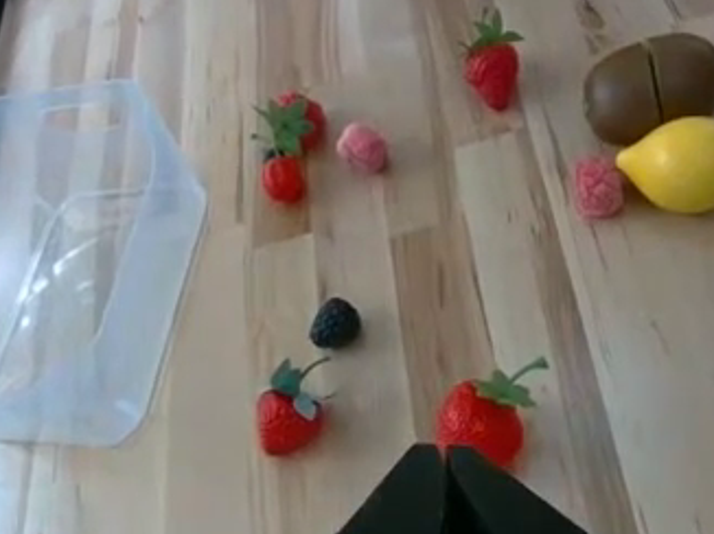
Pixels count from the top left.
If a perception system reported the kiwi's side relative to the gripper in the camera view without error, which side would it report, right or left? right
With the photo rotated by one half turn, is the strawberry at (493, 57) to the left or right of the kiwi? right
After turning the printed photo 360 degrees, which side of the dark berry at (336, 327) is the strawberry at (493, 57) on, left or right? right
